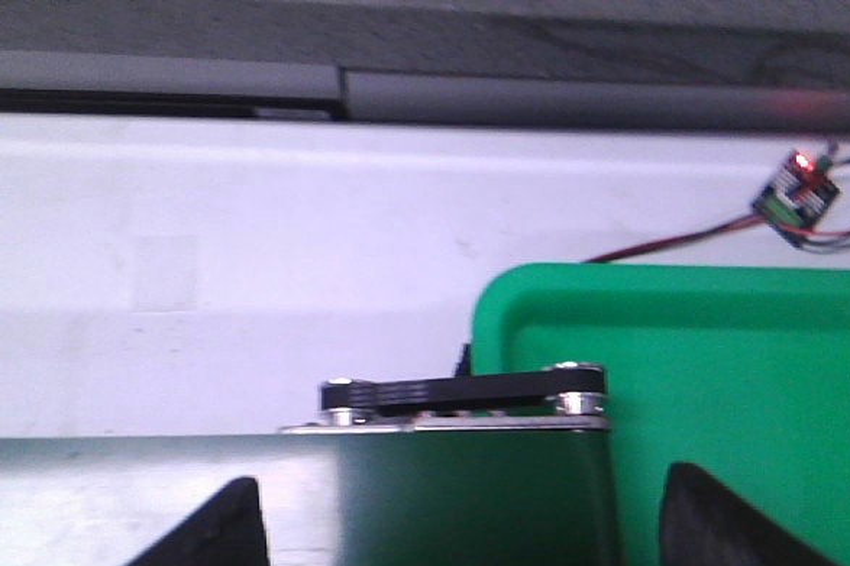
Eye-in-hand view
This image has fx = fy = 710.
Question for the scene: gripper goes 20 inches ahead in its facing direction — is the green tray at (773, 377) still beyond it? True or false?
false
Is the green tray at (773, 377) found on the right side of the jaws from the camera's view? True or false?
true
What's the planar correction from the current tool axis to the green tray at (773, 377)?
6.2 inches right, then 3.2 inches down
